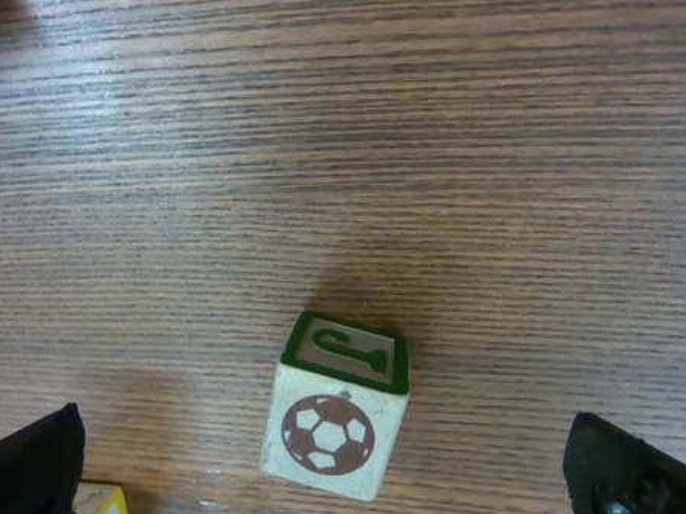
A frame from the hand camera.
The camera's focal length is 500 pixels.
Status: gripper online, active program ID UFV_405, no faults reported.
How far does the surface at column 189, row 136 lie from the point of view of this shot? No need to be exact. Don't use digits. One hundred twenty-eight millimetres
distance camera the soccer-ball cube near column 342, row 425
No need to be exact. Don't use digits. One hundred eleven millimetres
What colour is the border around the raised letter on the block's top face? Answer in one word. Green
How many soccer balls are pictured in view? Just one
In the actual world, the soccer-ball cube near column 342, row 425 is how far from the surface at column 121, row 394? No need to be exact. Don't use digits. Eighty-three millimetres
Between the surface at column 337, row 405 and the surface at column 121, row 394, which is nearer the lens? The surface at column 337, row 405
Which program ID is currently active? UFV_405
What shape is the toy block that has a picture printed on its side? It is shaped like a cube.
